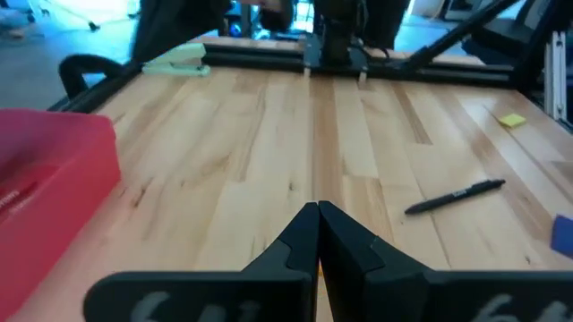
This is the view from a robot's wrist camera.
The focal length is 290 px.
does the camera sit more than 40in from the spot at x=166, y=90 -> No.
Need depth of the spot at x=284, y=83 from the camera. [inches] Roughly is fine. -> 21in, roughly.
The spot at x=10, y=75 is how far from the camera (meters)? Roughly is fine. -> Roughly 2.25m.
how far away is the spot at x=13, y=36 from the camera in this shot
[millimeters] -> I'd estimate 2866mm.
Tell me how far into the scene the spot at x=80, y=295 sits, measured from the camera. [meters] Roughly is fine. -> Somewhere near 0.22m.
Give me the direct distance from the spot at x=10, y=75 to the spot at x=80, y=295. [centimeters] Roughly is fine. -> Somewhere around 298cm.
